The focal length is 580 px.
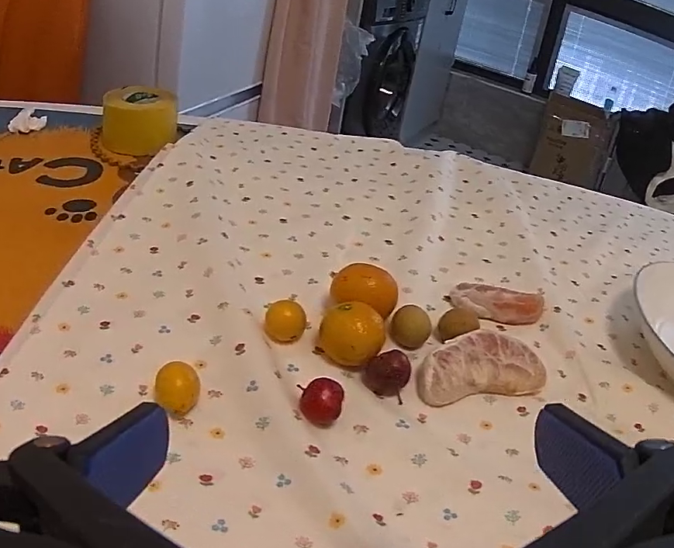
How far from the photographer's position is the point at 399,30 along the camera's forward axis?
192.8 centimetres

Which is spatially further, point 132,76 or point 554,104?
point 554,104

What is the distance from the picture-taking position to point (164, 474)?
0.258 metres

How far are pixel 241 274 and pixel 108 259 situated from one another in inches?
3.80

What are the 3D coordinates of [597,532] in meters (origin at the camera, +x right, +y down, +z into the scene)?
(0.034, 0.035, 0.066)

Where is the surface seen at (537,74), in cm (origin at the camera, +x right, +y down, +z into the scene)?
(102.8, -103.4, 273.4)

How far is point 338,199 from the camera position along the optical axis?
53.4cm

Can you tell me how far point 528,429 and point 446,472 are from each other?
6.7 centimetres

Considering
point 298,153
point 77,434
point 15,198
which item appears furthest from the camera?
point 298,153

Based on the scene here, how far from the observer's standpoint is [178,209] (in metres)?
0.447

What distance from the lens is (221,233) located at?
16.57 inches

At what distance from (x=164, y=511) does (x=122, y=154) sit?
40.3 centimetres

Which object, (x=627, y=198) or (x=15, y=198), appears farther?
(x=627, y=198)

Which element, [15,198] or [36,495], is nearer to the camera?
[36,495]

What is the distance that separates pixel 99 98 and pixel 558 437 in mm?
1166

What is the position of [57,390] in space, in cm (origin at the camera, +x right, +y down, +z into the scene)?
(-15.2, 6.3, 28.4)

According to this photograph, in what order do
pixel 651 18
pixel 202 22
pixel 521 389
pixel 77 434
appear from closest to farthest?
pixel 77 434 < pixel 521 389 < pixel 202 22 < pixel 651 18

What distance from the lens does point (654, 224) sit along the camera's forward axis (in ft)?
2.098

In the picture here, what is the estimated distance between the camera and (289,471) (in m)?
0.271

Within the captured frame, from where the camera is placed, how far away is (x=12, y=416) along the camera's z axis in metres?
0.258

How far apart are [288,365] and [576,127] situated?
8.175 feet

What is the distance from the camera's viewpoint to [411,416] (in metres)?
0.321

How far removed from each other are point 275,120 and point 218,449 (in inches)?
47.22
